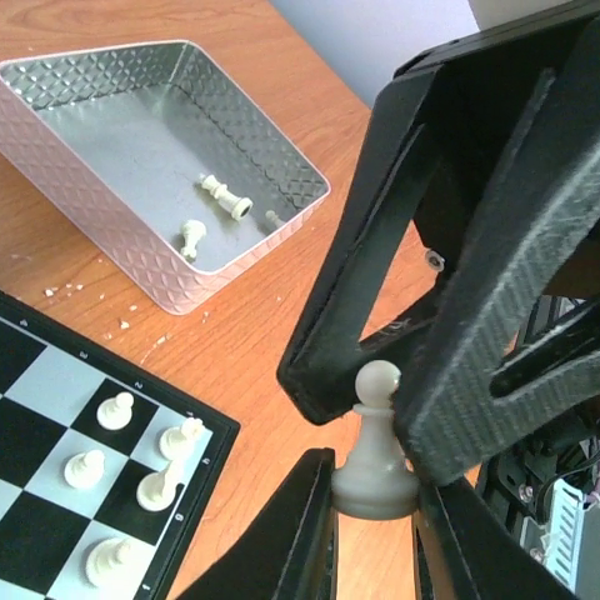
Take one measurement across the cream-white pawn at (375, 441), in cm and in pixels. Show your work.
Real size ≈ 2.6 cm
Endpoints: (375, 360), (375, 520)
Size in pixels = 520 − 360 = 160 px
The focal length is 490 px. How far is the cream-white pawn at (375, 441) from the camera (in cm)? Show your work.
Depth = focal length × real size / size in pixels = 490 × 2.6 / 160 = 8.0 cm
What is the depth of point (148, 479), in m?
0.236
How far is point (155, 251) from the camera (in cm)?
28.7
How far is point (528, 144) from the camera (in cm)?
7.6
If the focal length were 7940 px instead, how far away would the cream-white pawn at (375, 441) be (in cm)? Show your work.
Depth = focal length × real size / size in pixels = 7940 × 2.6 / 160 = 129.0 cm
